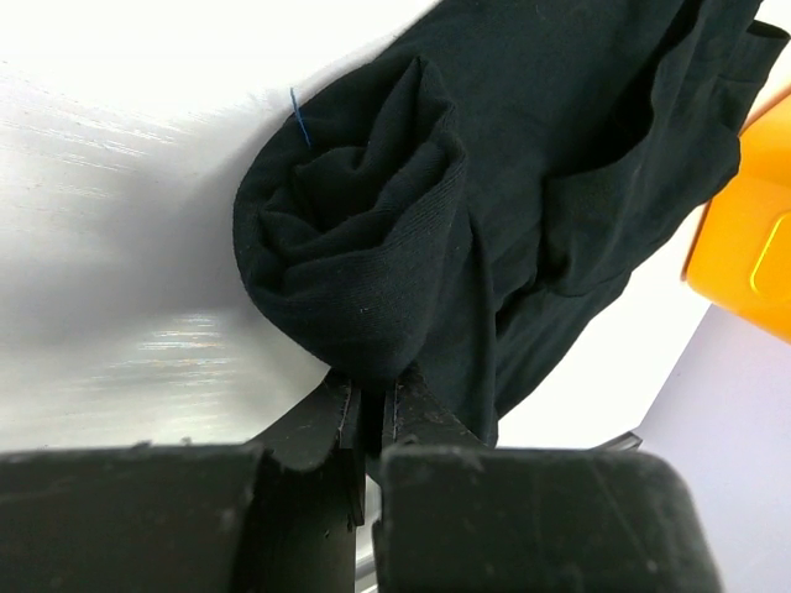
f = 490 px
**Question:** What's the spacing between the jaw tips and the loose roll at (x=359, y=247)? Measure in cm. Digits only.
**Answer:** 4

